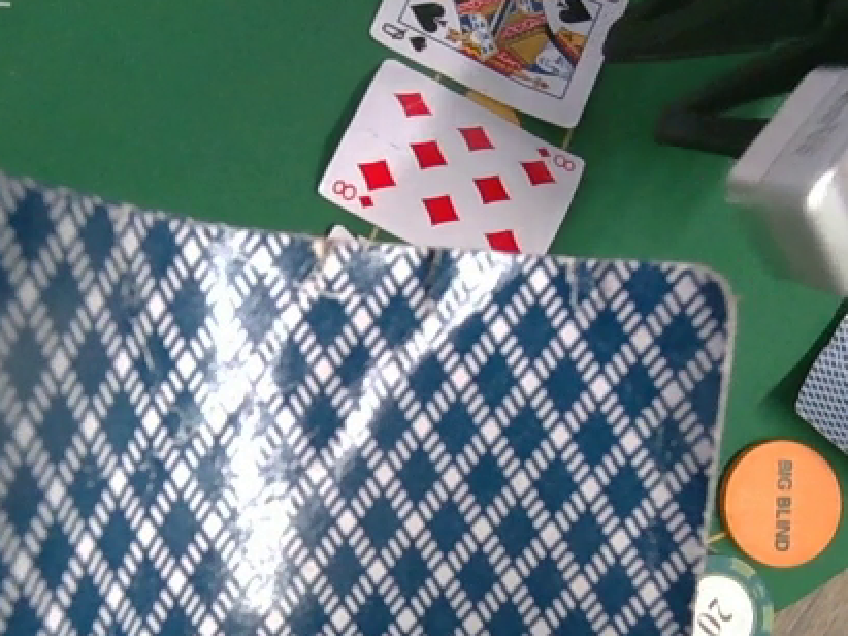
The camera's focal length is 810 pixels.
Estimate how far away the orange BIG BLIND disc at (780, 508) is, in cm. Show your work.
Physical span ≈ 4.8 cm
Opposite edges: (780, 440), (780, 566)
Span in the image = 566 - 440 = 126 px
Distance = focal length * physical span / span in the image = 810 * 4.8 / 126 = 30.9 cm
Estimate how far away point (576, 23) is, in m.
0.31
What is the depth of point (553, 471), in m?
0.05
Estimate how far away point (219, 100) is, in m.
0.29
